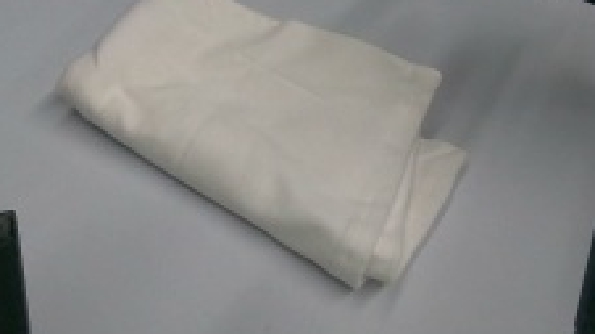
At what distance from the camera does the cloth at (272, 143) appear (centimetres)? Its depth is about 30.2 centimetres.
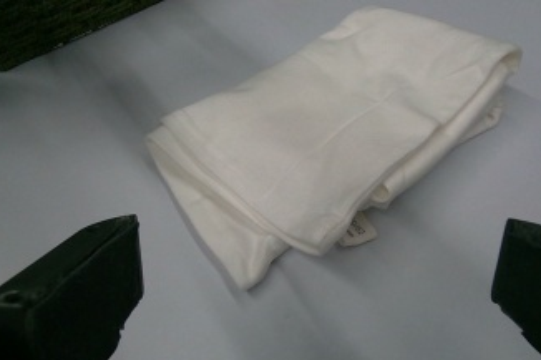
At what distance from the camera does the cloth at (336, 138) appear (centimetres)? Its depth is about 20.8 centimetres.
